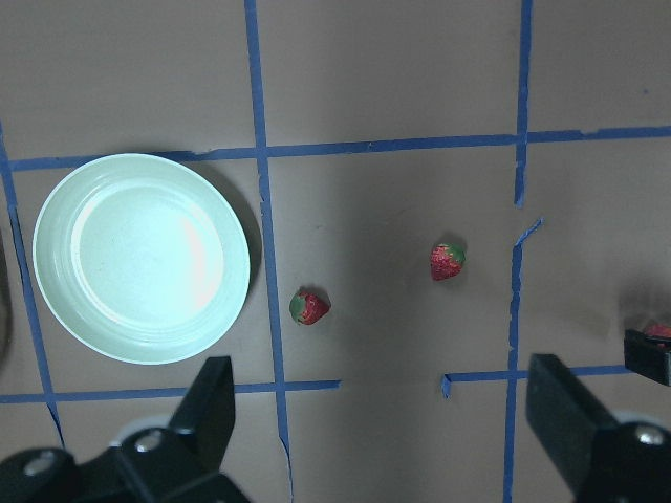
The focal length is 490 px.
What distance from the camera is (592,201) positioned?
1.513 ft

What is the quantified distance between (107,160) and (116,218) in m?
0.06

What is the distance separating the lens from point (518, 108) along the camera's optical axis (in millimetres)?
440

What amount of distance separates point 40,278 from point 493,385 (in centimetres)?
44.9

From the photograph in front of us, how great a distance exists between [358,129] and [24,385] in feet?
1.39

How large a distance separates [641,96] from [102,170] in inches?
19.11

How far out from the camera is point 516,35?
0.43 metres

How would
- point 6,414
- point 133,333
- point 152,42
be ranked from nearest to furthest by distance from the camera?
1. point 152,42
2. point 133,333
3. point 6,414

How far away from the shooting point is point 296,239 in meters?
0.47

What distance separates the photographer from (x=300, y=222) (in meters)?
0.46

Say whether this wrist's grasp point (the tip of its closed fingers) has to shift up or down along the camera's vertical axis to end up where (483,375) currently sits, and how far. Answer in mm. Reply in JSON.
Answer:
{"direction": "down", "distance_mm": 91}

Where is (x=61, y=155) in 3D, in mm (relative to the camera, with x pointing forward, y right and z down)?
(445, -257, -85)

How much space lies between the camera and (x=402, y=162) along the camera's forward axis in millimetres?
450

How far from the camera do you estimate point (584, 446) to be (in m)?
0.11

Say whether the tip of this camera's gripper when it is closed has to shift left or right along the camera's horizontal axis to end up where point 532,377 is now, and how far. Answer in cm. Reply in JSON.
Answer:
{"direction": "right", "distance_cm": 4.3}

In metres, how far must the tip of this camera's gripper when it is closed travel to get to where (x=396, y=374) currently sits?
0.35

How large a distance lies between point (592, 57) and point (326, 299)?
326 millimetres

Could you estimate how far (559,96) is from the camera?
43.8 centimetres

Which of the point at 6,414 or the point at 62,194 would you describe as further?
the point at 6,414

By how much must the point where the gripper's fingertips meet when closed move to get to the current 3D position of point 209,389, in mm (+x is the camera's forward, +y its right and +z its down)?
(-36, -45, -4)

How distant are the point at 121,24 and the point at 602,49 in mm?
420

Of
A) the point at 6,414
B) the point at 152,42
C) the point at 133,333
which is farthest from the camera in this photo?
the point at 6,414

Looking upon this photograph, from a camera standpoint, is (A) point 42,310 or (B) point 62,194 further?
(A) point 42,310

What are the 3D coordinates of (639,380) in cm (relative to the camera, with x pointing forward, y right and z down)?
(50.4, 30.5, 13.6)

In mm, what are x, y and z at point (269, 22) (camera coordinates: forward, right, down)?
(421, -64, -195)

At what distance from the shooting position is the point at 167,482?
3.38 inches
